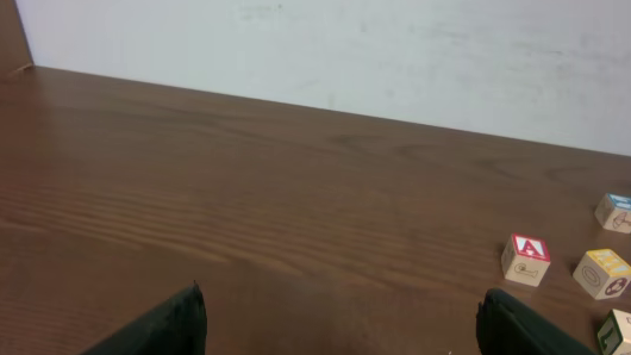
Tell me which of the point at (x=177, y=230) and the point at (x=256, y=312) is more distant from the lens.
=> The point at (x=177, y=230).
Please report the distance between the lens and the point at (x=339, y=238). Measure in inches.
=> Around 14.2 inches.
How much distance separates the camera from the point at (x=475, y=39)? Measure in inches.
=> Around 20.4 inches.
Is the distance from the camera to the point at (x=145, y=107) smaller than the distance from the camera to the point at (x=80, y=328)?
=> No.
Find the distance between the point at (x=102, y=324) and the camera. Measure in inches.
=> Around 10.8 inches.
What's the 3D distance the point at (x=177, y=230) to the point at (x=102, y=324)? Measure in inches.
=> Around 4.0 inches.
